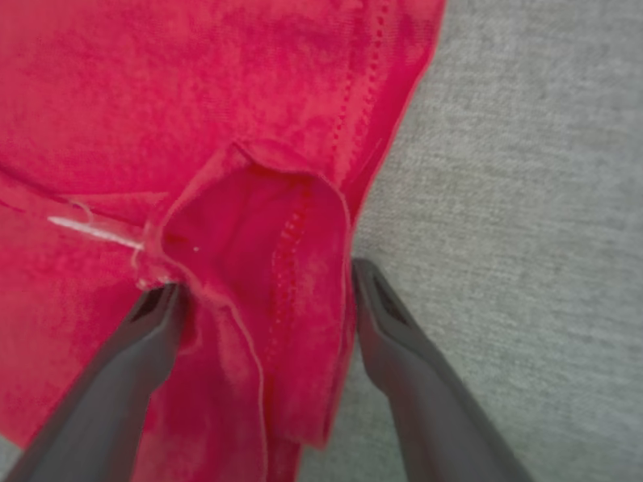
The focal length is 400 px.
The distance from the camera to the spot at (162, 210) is 94 mm.
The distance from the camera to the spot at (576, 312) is 96 mm.
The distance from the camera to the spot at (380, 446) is 101 mm.
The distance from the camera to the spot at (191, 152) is 94 mm.
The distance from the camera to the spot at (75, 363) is 98 mm.
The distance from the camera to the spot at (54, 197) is 96 mm.
